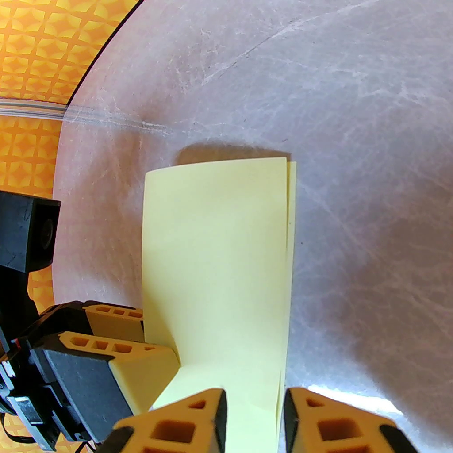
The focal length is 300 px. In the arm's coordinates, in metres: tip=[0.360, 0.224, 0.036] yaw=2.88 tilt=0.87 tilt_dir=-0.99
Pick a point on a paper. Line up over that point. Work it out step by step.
Paper: pixel (218, 222)
Where the gripper would land: (307, 364)
Gap right in the picture ~ -0.042 m
Gap up in the picture ~ 0.061 m
Picture right, in the arm's axes = (cos(yaw), sin(yaw)) = (cos(2.88), sin(2.88)) = (-0.966, 0.259)
Picture up, in the arm's axes = (-sin(yaw), cos(yaw)) = (-0.259, -0.966)
Move = gap right * picture right + gap up * picture up = -0.042 * (-0.966, 0.259) + 0.061 * (-0.259, -0.966) = (0.025, -0.070) m
Target = tip + move = (0.360, 0.224) + (0.025, -0.070) = (0.385, 0.154) m
Length of the move = sqrt(0.025**2 + (-0.070)**2) = 0.074 m
Lined up before moving (within 0.02 m)? 0.074 >= 0.02, so no
